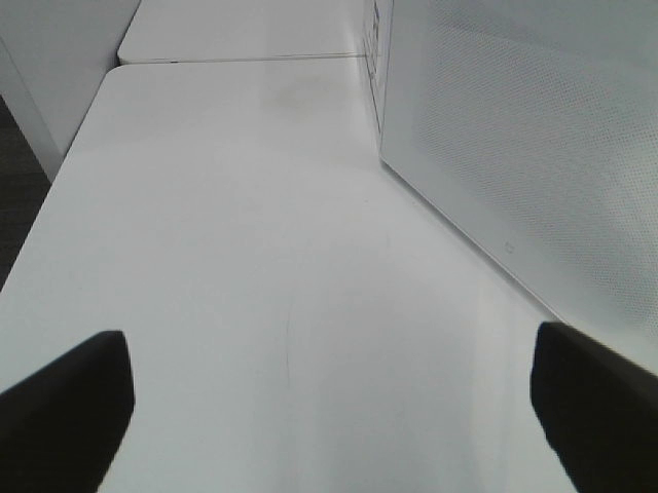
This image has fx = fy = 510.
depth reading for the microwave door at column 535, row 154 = 14 inches
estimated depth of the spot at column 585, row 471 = 4 inches
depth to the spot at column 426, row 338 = 16 inches
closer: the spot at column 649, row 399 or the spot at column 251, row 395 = The spot at column 649, row 399
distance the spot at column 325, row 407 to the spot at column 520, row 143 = 9 inches
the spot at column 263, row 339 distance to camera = 16 inches
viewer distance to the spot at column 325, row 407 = 14 inches
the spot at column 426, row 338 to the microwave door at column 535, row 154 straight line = 6 inches
